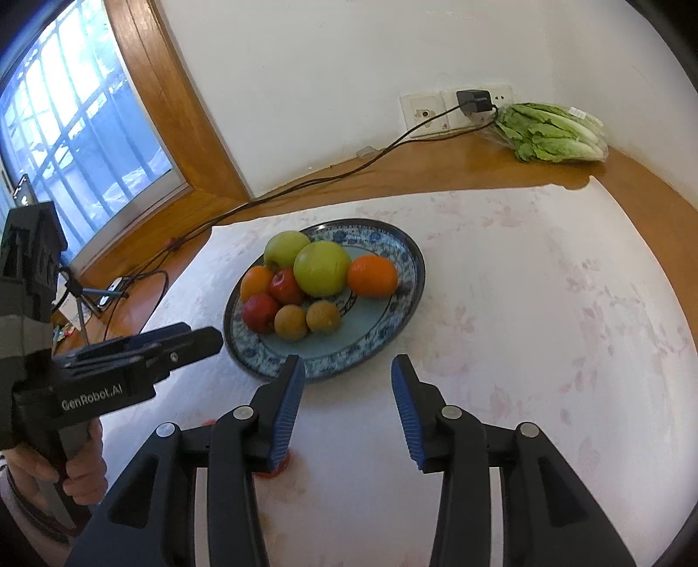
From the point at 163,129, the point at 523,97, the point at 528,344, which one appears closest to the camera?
the point at 528,344

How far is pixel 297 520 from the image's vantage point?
114mm

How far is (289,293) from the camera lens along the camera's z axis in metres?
0.210

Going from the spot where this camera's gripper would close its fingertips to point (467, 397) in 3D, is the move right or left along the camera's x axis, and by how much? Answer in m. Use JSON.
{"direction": "right", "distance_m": 0.068}

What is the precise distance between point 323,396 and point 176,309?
24.6 centimetres

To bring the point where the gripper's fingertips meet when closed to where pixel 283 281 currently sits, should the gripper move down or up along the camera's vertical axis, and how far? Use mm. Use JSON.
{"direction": "up", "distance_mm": 46}

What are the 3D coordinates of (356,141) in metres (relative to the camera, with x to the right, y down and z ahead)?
(0.011, -0.287, 0.451)

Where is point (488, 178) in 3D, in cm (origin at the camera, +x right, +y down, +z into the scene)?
(18.2, -15.2, 29.8)

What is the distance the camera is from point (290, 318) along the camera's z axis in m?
0.189

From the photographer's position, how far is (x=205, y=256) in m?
0.367

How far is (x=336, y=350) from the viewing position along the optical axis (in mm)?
185

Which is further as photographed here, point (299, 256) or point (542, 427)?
point (299, 256)

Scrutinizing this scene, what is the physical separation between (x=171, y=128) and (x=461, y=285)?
520 mm

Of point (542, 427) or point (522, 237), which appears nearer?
point (542, 427)

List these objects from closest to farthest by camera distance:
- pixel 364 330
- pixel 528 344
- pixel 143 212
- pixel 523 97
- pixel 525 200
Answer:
pixel 528 344, pixel 364 330, pixel 525 200, pixel 523 97, pixel 143 212

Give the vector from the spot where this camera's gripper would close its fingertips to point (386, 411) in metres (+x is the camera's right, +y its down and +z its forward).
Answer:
(0.021, 0.034, 0.021)

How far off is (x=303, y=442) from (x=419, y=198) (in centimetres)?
27.7

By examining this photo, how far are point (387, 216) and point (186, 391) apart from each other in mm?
274

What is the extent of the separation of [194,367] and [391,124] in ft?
1.638

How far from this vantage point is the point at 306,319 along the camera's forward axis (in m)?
0.190

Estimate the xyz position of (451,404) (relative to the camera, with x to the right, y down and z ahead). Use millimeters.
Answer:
(59, 64, 140)

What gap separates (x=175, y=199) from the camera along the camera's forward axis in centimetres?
43.6

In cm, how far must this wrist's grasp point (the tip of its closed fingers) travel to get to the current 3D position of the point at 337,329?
6.9

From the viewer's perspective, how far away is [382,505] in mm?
111

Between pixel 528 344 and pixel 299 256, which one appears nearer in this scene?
pixel 528 344

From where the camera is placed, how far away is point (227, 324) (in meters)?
0.216

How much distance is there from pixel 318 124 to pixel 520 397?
19.53 inches
